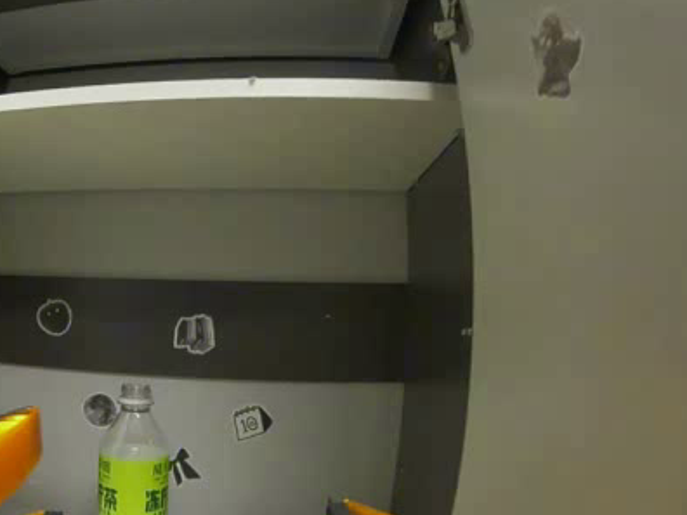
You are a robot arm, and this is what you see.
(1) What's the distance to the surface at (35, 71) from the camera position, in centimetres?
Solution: 58.7 cm
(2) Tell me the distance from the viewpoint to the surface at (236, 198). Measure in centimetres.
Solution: 59.0 cm
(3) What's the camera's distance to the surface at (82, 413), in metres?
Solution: 0.532 m
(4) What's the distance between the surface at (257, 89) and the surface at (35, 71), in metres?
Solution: 0.423 m
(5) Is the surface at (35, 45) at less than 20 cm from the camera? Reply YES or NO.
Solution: NO
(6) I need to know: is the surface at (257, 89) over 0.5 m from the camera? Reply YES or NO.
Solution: NO
